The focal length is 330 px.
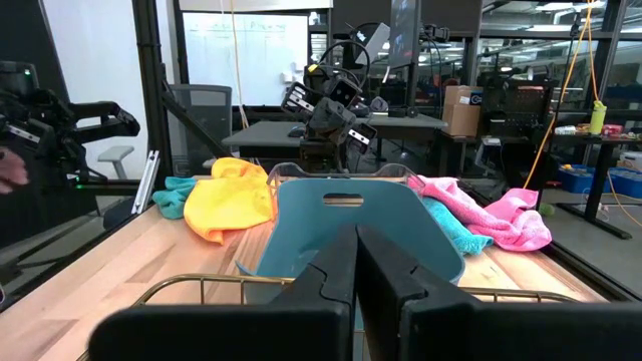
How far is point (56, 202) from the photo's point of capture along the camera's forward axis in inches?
97.63

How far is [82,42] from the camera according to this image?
8.063 feet

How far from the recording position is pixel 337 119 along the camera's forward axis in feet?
1.812

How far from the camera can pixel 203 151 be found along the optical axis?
84.4cm

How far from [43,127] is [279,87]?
9.702 ft

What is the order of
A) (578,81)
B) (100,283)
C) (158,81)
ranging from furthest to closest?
(578,81) > (158,81) > (100,283)

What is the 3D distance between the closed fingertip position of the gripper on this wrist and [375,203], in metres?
0.380

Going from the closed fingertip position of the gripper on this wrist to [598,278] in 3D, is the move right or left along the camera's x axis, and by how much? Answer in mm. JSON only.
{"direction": "right", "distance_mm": 359}

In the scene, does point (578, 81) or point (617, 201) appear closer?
point (578, 81)

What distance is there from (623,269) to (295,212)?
2700 millimetres

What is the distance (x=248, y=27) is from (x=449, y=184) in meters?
3.271

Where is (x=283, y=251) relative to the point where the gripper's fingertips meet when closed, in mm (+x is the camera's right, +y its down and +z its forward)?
(-67, 74, 322)

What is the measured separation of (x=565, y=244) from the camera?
2510mm

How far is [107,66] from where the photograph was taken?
265.7 cm

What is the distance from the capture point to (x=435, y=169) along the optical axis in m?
2.909

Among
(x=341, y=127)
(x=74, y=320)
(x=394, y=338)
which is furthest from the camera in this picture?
(x=341, y=127)

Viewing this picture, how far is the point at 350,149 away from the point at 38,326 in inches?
21.48

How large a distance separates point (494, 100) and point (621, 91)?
200.8 centimetres

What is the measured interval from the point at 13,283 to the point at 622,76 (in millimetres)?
4686

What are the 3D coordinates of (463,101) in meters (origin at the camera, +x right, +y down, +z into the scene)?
(1.074, -0.619, 2.536)

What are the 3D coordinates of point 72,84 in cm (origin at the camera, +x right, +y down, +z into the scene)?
(-190.1, -72.3, 242.0)

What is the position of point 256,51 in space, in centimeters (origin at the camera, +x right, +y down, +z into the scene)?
(-72.3, -134.1, 336.6)

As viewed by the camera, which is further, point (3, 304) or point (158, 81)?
point (158, 81)

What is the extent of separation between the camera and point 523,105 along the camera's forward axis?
2409 mm

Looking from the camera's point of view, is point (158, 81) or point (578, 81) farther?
point (578, 81)

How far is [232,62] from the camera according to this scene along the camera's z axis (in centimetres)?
333.9

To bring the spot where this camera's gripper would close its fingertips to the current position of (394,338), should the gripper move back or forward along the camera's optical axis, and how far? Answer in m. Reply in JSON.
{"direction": "back", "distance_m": 0.044}
